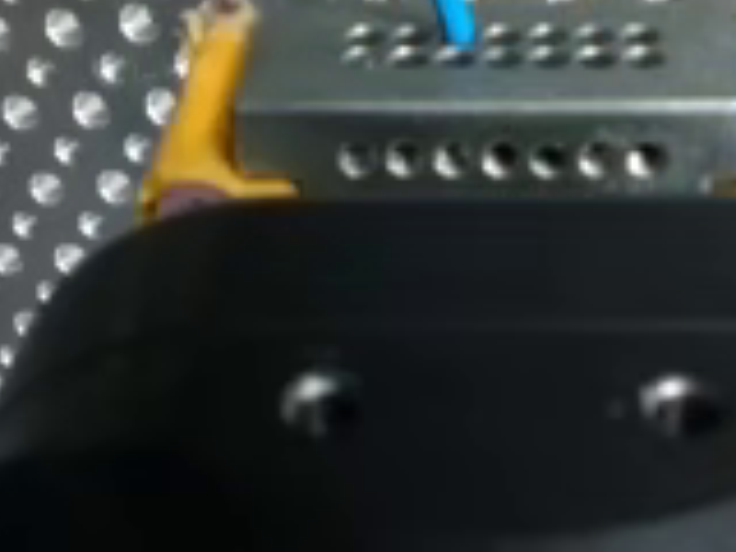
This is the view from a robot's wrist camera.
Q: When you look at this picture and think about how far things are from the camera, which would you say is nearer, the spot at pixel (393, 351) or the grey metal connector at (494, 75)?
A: The spot at pixel (393, 351).
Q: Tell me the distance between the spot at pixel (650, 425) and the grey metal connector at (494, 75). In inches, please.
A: ~2.0 in.
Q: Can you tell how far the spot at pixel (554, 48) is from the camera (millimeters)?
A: ~124 mm.
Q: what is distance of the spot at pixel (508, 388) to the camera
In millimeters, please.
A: ~79 mm.
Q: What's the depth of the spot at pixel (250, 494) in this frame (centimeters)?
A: ~7.5 cm.
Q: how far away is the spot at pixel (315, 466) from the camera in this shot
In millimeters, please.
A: ~76 mm.
